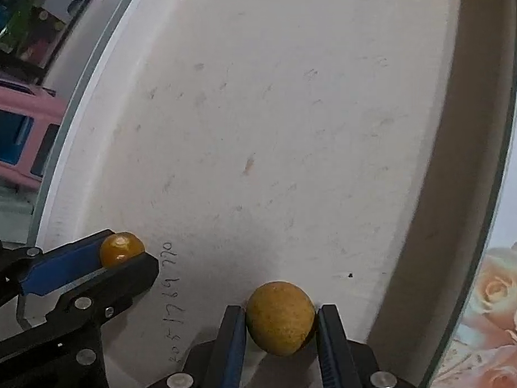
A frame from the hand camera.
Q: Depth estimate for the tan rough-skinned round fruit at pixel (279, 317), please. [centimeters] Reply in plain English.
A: Seen from the camera, the tan rough-skinned round fruit at pixel (279, 317) lies at a depth of 11.1 cm.
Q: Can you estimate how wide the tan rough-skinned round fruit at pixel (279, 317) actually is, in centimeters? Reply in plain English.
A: The physical width of the tan rough-skinned round fruit at pixel (279, 317) comes out to 2.4 cm.
